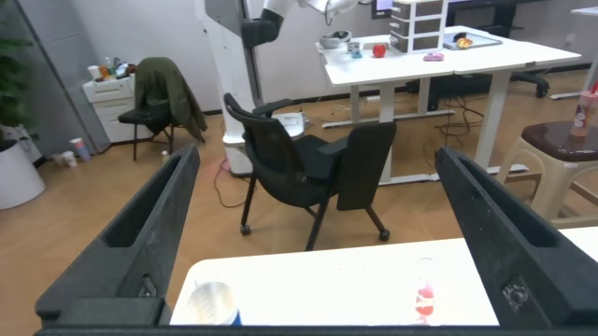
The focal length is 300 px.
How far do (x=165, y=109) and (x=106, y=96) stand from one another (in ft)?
2.31

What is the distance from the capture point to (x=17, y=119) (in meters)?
2.14

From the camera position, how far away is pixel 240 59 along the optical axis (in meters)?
1.80

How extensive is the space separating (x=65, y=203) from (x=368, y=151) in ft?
7.32

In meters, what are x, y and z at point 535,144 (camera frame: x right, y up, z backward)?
(1.045, 0.098, -1.290)

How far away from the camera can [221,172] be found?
228.5 centimetres

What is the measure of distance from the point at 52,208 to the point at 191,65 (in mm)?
1793

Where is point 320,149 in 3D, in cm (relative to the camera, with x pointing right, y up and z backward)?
(9.3, 5.9, -104.5)

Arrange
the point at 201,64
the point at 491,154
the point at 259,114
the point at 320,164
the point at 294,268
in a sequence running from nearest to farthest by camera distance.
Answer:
the point at 294,268
the point at 320,164
the point at 259,114
the point at 491,154
the point at 201,64

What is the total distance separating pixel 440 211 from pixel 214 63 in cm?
157.5

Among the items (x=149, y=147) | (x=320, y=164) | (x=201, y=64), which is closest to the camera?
(x=320, y=164)

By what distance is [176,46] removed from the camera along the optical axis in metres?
3.01

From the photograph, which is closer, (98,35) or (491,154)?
(491,154)

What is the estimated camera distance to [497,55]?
156.2 cm

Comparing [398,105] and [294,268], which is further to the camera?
[398,105]

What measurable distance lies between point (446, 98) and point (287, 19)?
173.3 centimetres

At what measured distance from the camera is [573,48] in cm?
303.8

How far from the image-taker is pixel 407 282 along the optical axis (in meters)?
0.51

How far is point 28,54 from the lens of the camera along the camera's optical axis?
2.32m

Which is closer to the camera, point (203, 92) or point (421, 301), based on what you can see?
point (421, 301)

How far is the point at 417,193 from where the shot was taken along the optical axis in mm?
1803

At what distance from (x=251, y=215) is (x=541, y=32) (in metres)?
3.33

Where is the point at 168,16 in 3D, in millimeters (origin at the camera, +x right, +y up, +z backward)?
(-1195, 1438, -2856)
